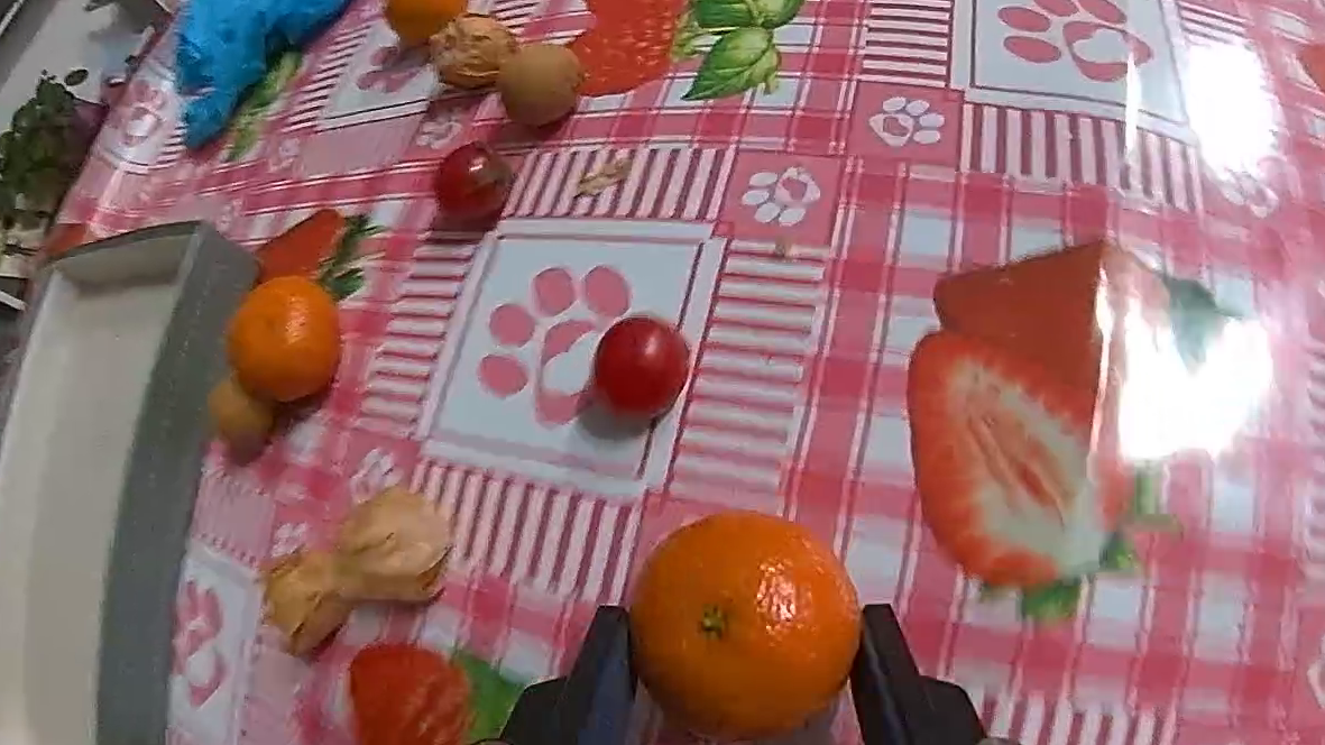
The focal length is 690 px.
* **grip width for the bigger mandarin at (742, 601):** 0.037 metres
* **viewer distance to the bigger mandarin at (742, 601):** 0.104 metres
